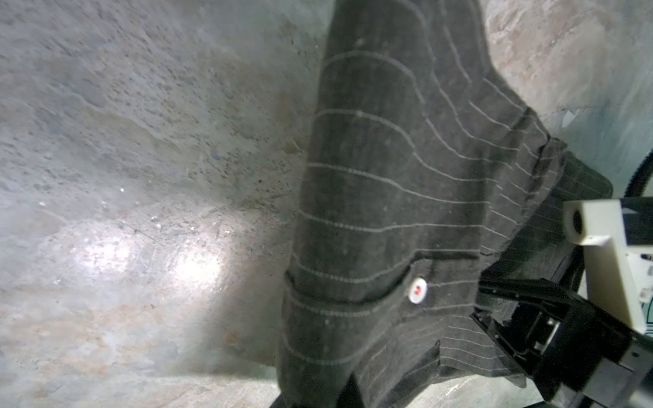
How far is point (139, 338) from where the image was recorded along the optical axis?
12.3 cm

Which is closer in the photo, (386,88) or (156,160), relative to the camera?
(386,88)

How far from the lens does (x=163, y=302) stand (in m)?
0.123

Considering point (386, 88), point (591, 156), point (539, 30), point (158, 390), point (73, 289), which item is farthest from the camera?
point (591, 156)

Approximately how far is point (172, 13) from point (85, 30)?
29 mm

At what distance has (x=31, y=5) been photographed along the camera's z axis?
8.0cm

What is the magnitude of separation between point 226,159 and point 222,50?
0.043 meters

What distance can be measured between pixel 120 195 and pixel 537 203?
11.70 inches

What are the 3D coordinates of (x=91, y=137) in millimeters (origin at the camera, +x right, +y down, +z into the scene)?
(-92, -24, 95)

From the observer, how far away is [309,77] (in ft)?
0.406

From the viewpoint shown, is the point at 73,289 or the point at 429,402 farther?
the point at 429,402

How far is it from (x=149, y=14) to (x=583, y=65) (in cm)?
32.2

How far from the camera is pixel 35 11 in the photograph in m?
0.081

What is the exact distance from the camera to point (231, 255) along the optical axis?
0.132 m

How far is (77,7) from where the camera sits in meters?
0.085

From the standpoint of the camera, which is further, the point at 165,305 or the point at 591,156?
the point at 591,156

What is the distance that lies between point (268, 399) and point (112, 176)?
0.557 ft

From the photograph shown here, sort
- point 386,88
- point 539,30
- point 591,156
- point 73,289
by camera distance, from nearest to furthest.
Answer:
point 386,88, point 73,289, point 539,30, point 591,156

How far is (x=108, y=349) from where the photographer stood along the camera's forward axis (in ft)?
0.388

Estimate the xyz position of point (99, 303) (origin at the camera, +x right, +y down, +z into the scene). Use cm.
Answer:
(-10.7, 4.4, 11.1)

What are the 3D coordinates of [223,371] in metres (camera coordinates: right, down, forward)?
(-0.066, 0.100, 0.151)

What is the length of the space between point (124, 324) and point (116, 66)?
11.0 cm

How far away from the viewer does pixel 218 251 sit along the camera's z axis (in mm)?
129
